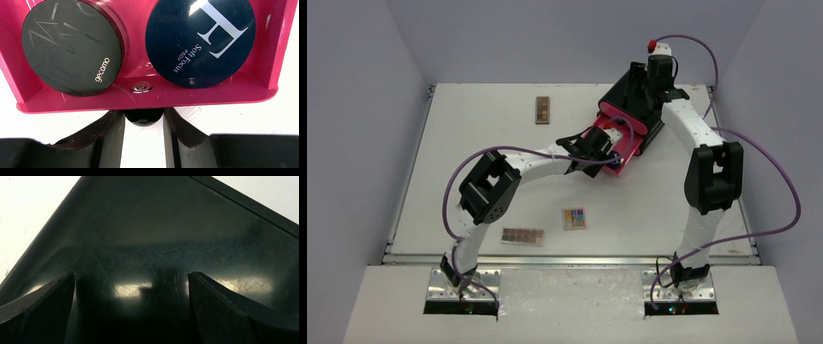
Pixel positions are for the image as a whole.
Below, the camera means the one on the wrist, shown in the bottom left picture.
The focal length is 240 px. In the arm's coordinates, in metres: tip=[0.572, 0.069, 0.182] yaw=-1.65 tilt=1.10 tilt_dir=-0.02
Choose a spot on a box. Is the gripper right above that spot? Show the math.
Box: pixel (181, 215)
Spot straight below the gripper: (132, 280)
Offset right in the image: about 0.034 m
Offset up in the image: about 0.043 m
Image right, in the arm's axes = (cos(yaw), sin(yaw)) = (cos(-1.65), sin(-1.65)) = (-0.079, -0.997)
Image up, in the arm's axes = (-sin(yaw), cos(yaw)) = (0.997, -0.079)
Move = offset right * image right + offset up * image up = 0.034 * (-0.079, -0.997) + 0.043 * (0.997, -0.079) = (0.040, -0.037) m
New position = tip + move = (0.572, 0.069) + (0.040, -0.037) = (0.612, 0.032) m
Length of the move = sqrt(0.040^2 + (-0.037)^2) = 0.054 m
Lined up (within 0.02 m)? 0.054 >= 0.02, so no
